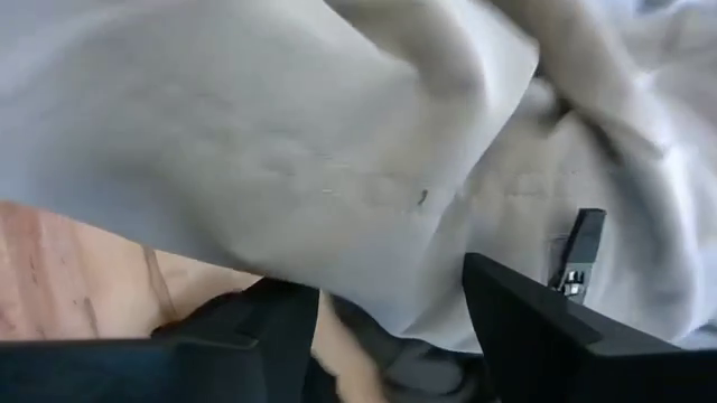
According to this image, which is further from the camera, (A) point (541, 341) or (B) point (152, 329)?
(B) point (152, 329)

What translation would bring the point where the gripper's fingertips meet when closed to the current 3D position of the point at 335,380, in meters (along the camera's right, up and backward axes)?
(-0.031, -0.130, -0.197)

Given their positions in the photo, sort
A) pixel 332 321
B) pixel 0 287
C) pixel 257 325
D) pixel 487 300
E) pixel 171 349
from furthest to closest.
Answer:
pixel 332 321 > pixel 0 287 > pixel 487 300 > pixel 257 325 > pixel 171 349

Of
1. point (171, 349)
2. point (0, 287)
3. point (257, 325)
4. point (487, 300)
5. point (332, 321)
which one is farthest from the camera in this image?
point (332, 321)

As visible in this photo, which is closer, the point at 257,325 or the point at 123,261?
the point at 257,325

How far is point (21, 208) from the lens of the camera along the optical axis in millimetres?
208

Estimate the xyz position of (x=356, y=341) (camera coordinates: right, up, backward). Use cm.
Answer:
(-0.2, -12.8, -33.9)

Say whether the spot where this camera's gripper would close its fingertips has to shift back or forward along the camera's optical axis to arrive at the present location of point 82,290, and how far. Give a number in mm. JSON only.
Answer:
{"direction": "forward", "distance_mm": 114}

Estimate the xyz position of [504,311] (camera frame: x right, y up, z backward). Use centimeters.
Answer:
(3.3, -2.4, -8.1)

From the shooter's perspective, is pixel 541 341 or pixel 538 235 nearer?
pixel 541 341

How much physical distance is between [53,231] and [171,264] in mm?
70

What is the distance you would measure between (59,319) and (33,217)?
0.207 ft

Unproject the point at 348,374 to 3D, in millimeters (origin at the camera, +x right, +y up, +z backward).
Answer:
(-10, -158, -337)

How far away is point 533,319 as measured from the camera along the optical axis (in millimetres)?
71

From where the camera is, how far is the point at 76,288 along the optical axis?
22.2 cm

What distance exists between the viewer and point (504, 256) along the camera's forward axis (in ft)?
0.36

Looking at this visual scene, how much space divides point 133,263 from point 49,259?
0.04m

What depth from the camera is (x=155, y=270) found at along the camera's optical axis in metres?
0.25

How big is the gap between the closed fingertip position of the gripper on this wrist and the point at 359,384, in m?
0.28

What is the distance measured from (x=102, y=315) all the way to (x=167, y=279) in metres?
0.04

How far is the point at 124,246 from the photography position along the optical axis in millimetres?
237

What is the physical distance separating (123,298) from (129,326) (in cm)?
1.9

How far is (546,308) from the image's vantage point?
0.229ft

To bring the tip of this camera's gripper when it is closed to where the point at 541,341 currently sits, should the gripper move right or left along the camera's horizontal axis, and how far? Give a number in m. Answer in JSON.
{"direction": "right", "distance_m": 0.024}

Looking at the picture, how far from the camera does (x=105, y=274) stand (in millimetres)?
231

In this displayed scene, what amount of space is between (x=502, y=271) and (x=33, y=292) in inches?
10.20

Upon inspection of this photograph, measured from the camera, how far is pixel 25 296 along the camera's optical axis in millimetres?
209
